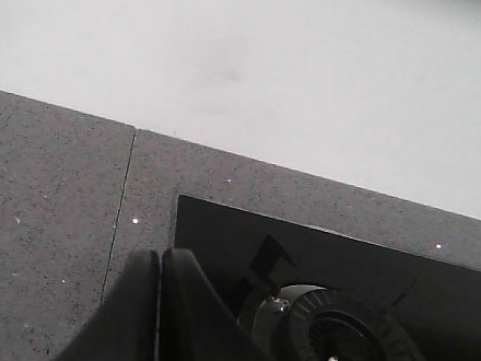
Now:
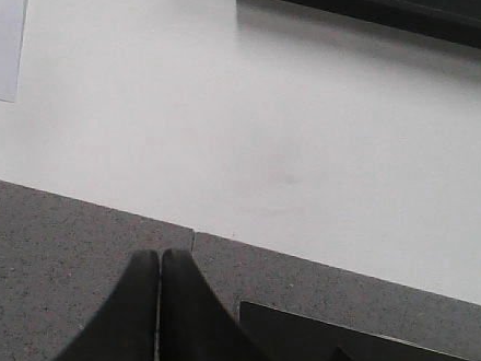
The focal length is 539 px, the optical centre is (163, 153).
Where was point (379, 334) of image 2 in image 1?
[309, 224]
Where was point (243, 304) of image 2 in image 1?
[181, 198]
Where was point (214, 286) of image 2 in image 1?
[154, 180]
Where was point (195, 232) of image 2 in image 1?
[136, 129]
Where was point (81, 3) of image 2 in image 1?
out of view
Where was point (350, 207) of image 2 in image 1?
[290, 104]
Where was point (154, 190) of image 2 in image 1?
[94, 85]
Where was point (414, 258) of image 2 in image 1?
[347, 155]
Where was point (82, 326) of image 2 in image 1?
[18, 218]
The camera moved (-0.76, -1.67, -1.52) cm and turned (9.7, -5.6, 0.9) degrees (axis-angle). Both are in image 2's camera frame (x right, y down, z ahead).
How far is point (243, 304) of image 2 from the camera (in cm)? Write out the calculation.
Match in image 1: (181, 198)
Lens distortion: small
With the camera's turn undone = (181, 198) rotated by (-9.7, 5.6, -0.9) degrees = (237, 292)
Disparity in y = 292 − 304 = -12 px
Pixels from centre = 292 − 153 = 139 px
Depth = (focal length × move down − pixels from centre × move ahead) / disparity = (539 × (-1.67) − 139 × (-1.52)) / (-12) = (-900.13 − (-211.28)) / (-12) = -688.85 / (-12) = 57.4 cm
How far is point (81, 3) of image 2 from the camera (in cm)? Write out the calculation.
Match in image 1: out of view, so can't triangulate
Depth ≈ 55.0 cm
